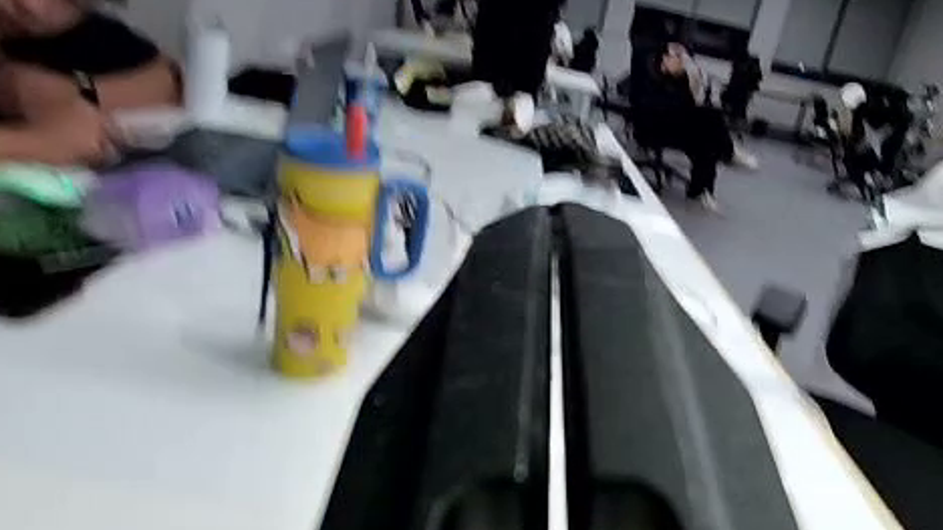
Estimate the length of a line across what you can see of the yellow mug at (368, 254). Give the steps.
True span ≈ 12.6 cm
Edges: (277, 251), (420, 257)
Apparent span = √((420 - 277)² + (257 - 251)²) = 143 px
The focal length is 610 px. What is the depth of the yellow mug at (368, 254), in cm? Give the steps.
Distance from the camera = focal length · true span / apparent span = 610 · 12.6 / 143 = 53.7 cm
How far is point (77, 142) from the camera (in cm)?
85.3
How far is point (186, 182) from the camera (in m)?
0.75
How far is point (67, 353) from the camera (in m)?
0.52
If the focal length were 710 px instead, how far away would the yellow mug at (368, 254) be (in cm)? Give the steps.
Distance from the camera = focal length · true span / apparent span = 710 · 12.6 / 143 = 62.6 cm
